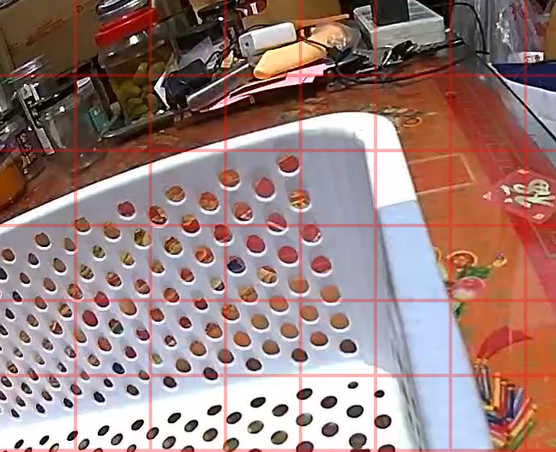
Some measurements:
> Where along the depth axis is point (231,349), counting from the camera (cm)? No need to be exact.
24 cm
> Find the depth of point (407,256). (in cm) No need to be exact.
11 cm
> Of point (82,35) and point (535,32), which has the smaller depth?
point (535,32)
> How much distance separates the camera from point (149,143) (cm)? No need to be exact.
64 cm
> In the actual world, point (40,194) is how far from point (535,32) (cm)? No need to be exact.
74 cm
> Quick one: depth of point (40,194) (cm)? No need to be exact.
65 cm
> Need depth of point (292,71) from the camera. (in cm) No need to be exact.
61 cm
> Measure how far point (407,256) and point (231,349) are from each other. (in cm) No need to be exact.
15 cm
